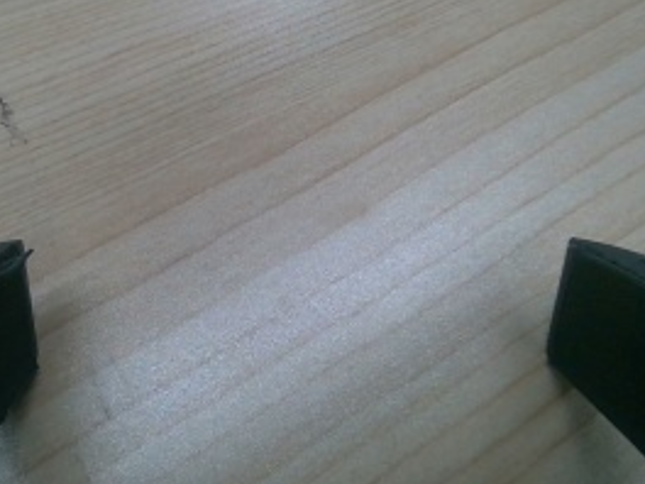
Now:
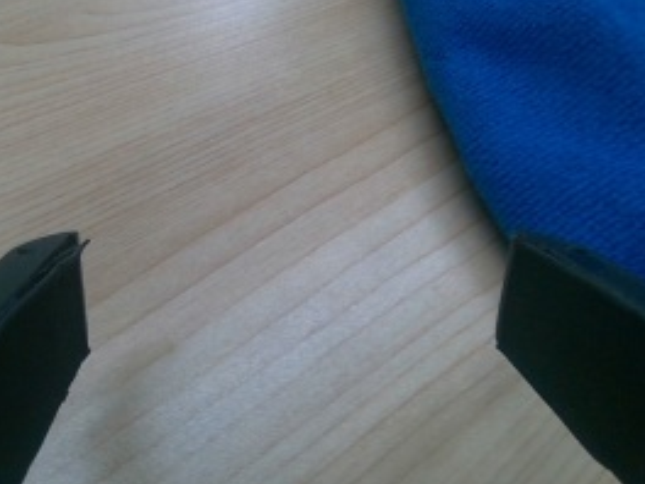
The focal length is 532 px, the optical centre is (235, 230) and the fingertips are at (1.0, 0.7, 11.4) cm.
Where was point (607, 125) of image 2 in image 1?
out of view
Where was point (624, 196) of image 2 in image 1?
out of view
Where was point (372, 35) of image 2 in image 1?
out of view
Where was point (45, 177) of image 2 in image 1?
[195, 24]
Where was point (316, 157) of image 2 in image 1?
[512, 15]
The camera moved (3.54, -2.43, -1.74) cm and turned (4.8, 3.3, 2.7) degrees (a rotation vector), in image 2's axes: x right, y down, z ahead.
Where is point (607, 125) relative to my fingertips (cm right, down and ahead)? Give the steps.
In image 1: out of view, so can't triangulate
Depth ≈ 14.2 cm
Right of the camera = (x - centre x) * depth / focal length = (607 - 235) * 14.2 / 532 = 9.9 cm
Down from the camera = (y - centre y) * depth / focal length = (125 - 230) * 14.2 / 532 = -2.8 cm
Offset = (right, down, depth) - fingertips = (9.9, -2.8, 14.2) - (1.0, 0.7, 11.4) = (8.9, -3.5, 2.8) cm
Between the fingers? no
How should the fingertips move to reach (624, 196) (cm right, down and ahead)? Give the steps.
In image 1: out of view, so can't triangulate
Depth ≈ 12.5 cm
Right of the camera = (x - centre x) * depth / focal length = (624 - 235) * 12.5 / 532 = 9.1 cm
Down from the camera = (y - centre y) * depth / focal length = (196 - 230) * 12.5 / 532 = -0.8 cm
Offset = (right, down, depth) - fingertips = (9.1, -0.8, 12.5) - (1.0, 0.7, 11.4) = (8.1, -1.5, 1.1) cm
Between the fingers? no
